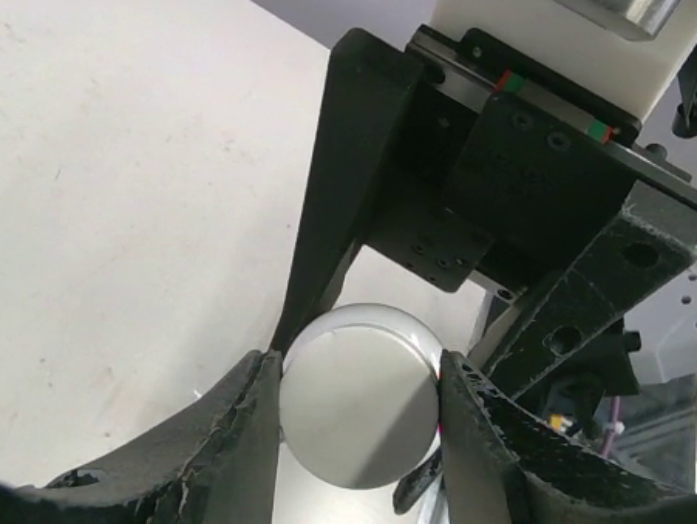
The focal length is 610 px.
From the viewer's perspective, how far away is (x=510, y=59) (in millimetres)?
151

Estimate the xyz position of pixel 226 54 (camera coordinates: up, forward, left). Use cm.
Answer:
(18.9, 56.4, 11.1)

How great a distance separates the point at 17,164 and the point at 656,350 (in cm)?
44.6

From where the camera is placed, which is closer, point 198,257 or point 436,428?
point 436,428

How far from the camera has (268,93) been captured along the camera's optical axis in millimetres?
561

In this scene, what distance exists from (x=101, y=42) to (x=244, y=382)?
48.9 cm

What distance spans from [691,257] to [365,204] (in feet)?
0.277

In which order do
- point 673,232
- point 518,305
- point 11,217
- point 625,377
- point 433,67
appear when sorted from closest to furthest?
point 673,232, point 433,67, point 518,305, point 625,377, point 11,217

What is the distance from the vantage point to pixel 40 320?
39.2 centimetres

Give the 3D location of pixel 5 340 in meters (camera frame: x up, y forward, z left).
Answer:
(-0.049, 0.379, 0.214)

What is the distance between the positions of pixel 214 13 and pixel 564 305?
0.525 metres

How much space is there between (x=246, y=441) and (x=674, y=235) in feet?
0.338

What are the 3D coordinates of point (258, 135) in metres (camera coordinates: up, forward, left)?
(0.109, 0.533, 0.077)

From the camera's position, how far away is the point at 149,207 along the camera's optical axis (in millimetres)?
460

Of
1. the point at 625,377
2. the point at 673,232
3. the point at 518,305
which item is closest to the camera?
the point at 673,232

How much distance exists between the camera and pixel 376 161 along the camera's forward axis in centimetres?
15.9

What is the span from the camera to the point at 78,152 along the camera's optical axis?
46.0 cm

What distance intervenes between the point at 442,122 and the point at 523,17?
3.6 centimetres

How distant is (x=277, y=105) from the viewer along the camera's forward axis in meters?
0.557

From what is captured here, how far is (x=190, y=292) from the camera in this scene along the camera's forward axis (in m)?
0.439

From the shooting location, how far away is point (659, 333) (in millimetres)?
357

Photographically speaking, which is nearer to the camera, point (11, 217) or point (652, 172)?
point (652, 172)

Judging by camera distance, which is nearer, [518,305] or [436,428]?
[436,428]
